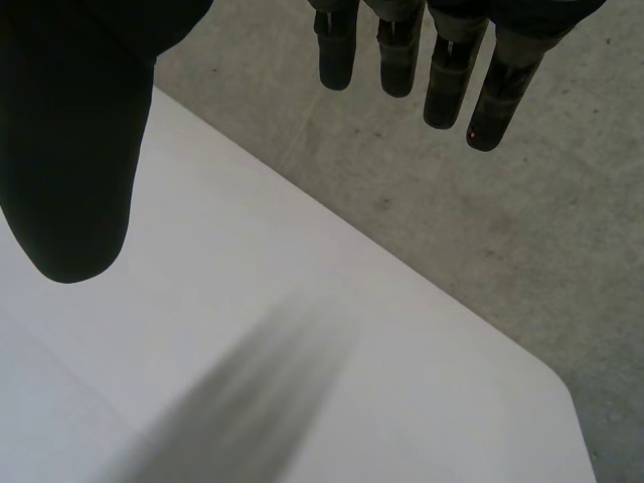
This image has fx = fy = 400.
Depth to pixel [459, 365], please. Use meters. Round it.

It's about 0.55 meters away.

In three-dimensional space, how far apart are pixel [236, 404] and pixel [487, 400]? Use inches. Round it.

About 14 inches.

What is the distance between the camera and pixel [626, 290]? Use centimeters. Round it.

It's roughly 62 centimeters from the lens.

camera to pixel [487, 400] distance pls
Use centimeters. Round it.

Pixel [487, 400] sits about 52 centimeters away.

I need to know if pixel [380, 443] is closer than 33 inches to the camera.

yes

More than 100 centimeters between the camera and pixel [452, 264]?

no

